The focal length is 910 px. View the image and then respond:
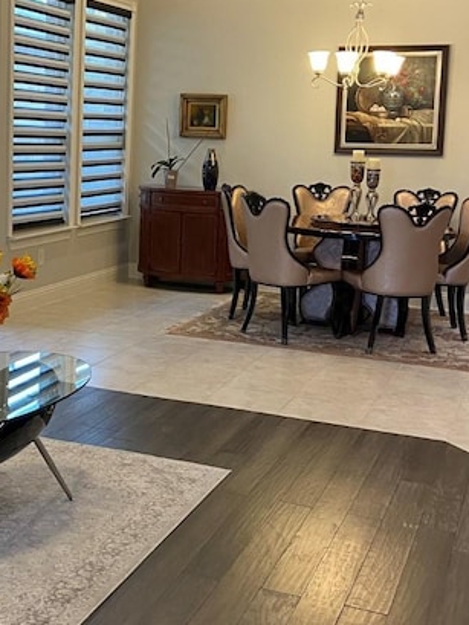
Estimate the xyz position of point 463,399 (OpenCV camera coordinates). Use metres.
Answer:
(1.21, 0.45, 4.99)

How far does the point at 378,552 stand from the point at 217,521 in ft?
1.82

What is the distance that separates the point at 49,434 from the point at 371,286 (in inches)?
107

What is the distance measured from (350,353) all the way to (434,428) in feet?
4.89

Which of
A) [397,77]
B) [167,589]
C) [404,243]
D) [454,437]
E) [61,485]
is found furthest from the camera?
[397,77]

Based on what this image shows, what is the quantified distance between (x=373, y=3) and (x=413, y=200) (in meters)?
1.68

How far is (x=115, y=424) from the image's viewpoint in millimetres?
4224

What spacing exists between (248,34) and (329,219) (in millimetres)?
2208

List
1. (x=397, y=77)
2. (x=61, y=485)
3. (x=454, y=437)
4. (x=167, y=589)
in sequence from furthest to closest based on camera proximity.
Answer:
(x=397, y=77) > (x=454, y=437) > (x=61, y=485) > (x=167, y=589)

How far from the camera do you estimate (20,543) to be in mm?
2961

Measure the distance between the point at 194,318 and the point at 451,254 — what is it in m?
1.87

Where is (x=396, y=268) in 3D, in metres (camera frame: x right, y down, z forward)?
(1.02, -0.29, 5.88)

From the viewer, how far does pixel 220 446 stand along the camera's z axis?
158 inches

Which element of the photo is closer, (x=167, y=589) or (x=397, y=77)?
(x=167, y=589)

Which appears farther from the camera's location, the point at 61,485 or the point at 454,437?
the point at 454,437

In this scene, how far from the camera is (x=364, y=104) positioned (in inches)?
293

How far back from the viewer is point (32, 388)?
314cm

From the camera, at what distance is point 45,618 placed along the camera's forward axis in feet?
8.37

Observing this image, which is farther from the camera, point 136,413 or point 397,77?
point 397,77

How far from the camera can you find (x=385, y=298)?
639cm

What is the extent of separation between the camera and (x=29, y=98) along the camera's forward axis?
6.41 m

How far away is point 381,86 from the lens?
7399 millimetres

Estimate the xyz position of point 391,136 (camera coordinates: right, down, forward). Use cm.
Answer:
(127, -143, 743)
